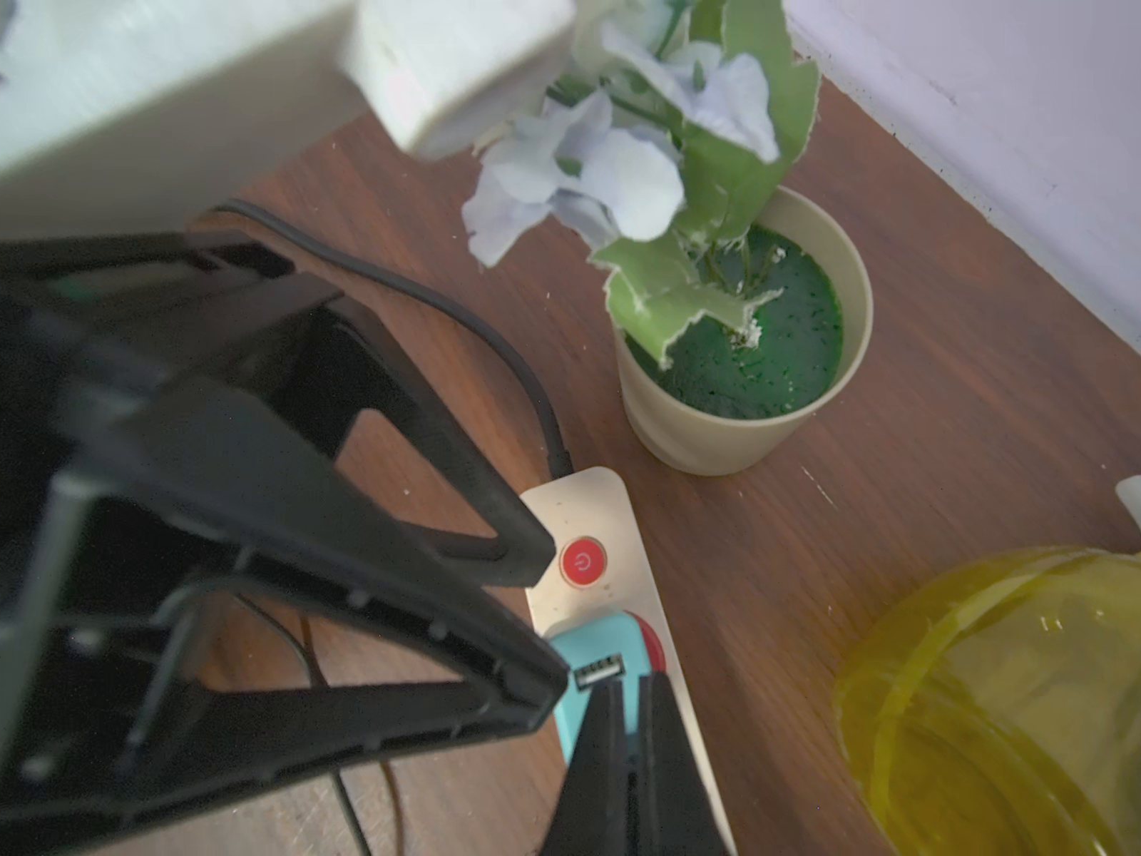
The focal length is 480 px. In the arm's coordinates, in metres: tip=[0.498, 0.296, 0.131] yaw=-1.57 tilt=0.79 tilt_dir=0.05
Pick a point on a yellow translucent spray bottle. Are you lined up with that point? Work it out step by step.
Yellow translucent spray bottle: pixel (1058, 705)
Going straight down, the gripper lands at: (619, 667)
Offset right in the image ≈ 0.107 m
Offset up in the image ≈ -0.004 m
Image right, in the arm's axes = (cos(yaw), sin(yaw)) = (cos(-1.57), sin(-1.57)) = (0.001, -1.000)
Image up, in the arm's axes = (-sin(yaw), cos(yaw)) = (1.000, 0.001)
Move = offset right × image right + offset up × image up = 0.107 × (0.001, -1.000) + (-0.004) × (1.000, 0.001) = (-0.004, -0.107) m
New position = tip + move = (0.498, 0.296) + (-0.004, -0.107) = (0.494, 0.189) m
Distance to move = √((-0.004)² + (-0.107)²) = 0.107 m
Lined up (within 0.02 m)? 0.107 ≥ 0.02, so no
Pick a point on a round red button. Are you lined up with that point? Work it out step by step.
Round red button: pixel (582, 562)
Going straight down, the gripper lands at: (619, 667)
Offset right in the image ≈ -0.014 m
Offset up in the image ≈ 0.031 m
Image right, in the arm's axes = (cos(yaw), sin(yaw)) = (cos(-1.57), sin(-1.57)) = (0.001, -1.000)
Image up, in the arm's axes = (-sin(yaw), cos(yaw)) = (1.000, 0.001)
Move = offset right × image right + offset up × image up = -0.014 × (0.001, -1.000) + 0.031 × (1.000, 0.001) = (0.031, 0.014) m
New position = tip + move = (0.498, 0.296) + (0.031, 0.014) = (0.529, 0.310) m
Distance to move = √(0.031² + 0.014²) = 0.034 m
Lined up (within 0.02 m)? 0.034 ≥ 0.02, so no
